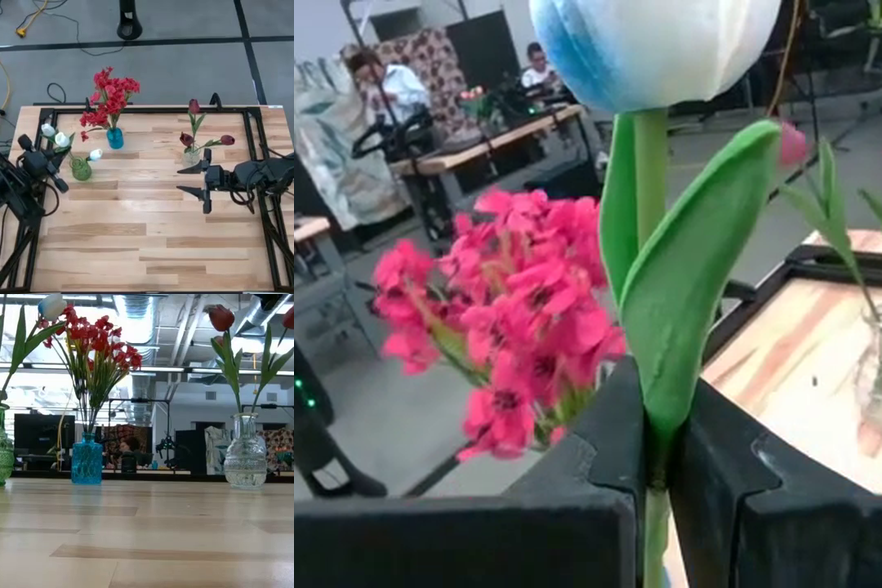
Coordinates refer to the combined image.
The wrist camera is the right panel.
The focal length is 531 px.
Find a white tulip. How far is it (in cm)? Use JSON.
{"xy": [647, 48], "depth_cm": 7.4}
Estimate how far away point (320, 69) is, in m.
3.46
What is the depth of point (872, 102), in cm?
427.6
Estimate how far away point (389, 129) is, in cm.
349.2
